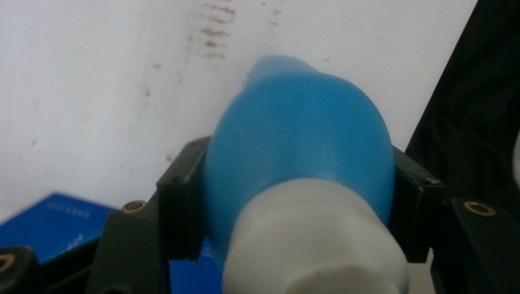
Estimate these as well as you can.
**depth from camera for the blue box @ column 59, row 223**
Roughly 27.9cm

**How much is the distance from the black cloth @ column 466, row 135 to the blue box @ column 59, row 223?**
Roughly 53.6cm

